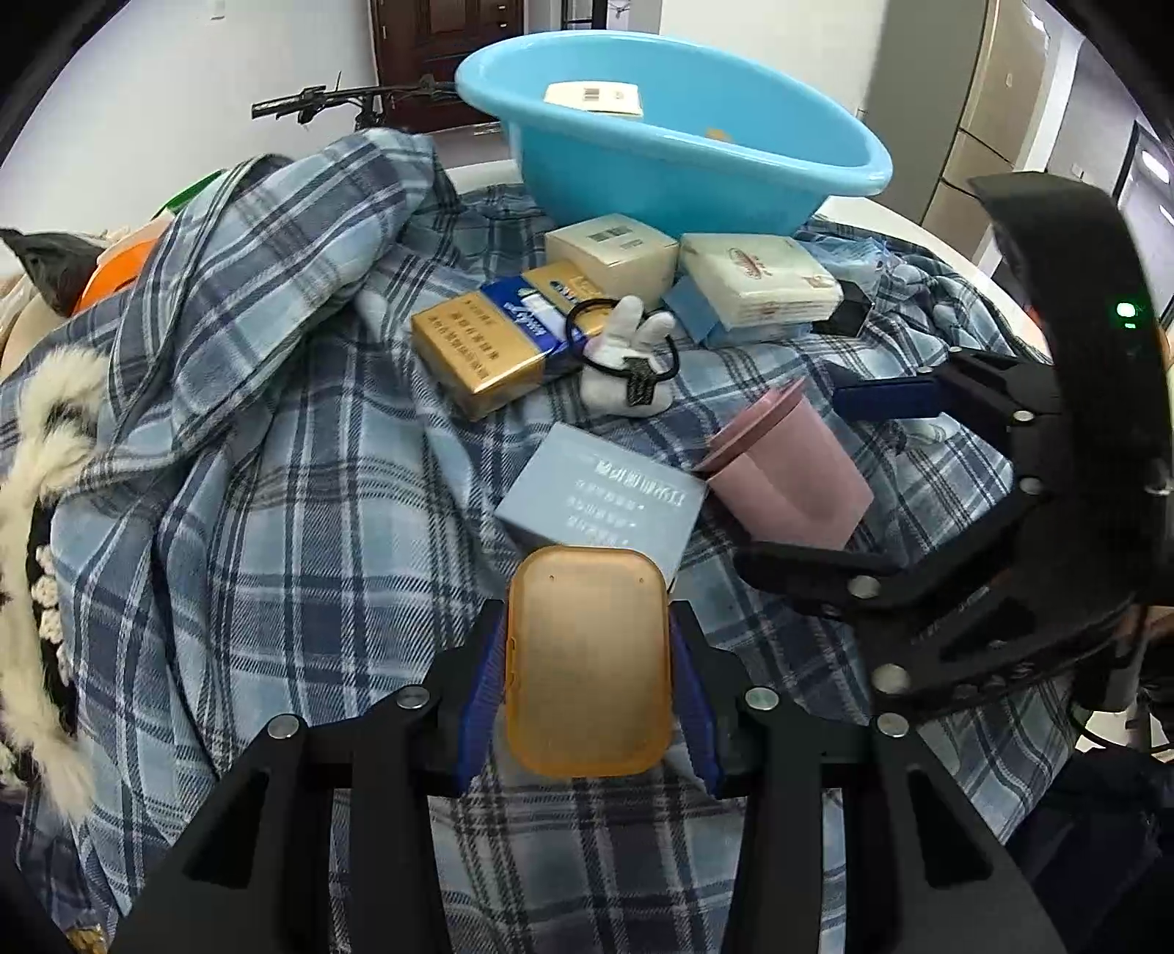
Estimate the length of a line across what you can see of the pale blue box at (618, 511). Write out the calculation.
Real size ~ 6.2 cm
Endpoints: (520, 474), (689, 538)
Size in the image = sqrt((689 - 520)**2 + (538 - 474)**2) = 181 px
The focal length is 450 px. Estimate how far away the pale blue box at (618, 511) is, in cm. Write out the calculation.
Depth = focal length * real size / size in the image = 450 * 6.2 / 181 = 15.4 cm
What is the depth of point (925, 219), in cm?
110.3
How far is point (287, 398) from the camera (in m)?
0.156
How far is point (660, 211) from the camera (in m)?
0.214
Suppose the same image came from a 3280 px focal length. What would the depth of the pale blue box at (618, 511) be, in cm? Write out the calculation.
Depth = focal length * real size / size in the image = 3280 * 6.2 / 181 = 112.4 cm
